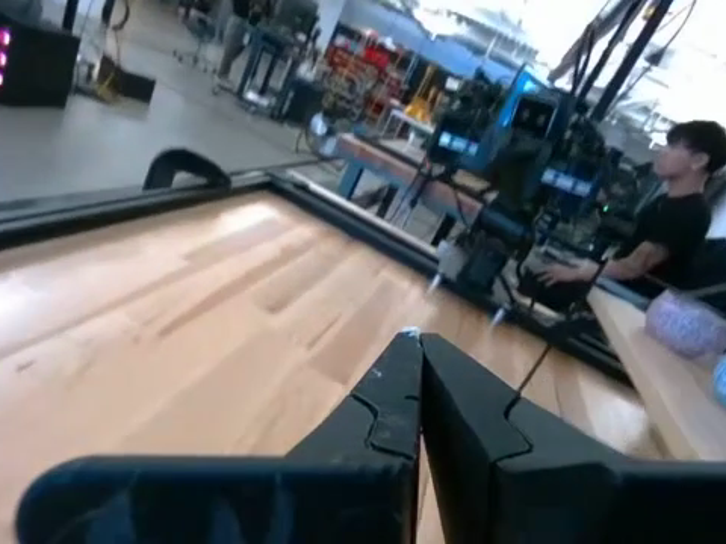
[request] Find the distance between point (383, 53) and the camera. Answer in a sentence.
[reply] Its depth is about 4.438 meters.
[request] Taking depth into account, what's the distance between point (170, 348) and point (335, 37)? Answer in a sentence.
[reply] My estimate is 4.704 meters.
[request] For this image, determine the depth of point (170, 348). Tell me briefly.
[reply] Approximately 0.387 meters.
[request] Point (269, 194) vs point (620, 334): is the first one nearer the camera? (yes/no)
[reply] no
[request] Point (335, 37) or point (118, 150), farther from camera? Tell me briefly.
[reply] Point (335, 37), by depth.
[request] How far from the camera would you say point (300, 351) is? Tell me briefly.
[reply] Maybe 0.465 meters.
